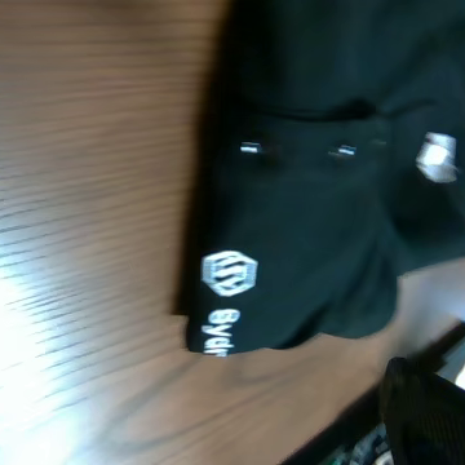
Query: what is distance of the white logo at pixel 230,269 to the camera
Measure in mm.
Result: Around 189 millimeters.
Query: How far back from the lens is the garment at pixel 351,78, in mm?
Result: Around 177 millimeters.
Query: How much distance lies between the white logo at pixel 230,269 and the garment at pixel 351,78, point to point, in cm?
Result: Around 9.7 centimeters.
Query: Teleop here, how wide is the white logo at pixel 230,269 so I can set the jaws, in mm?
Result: Around 24 millimeters.
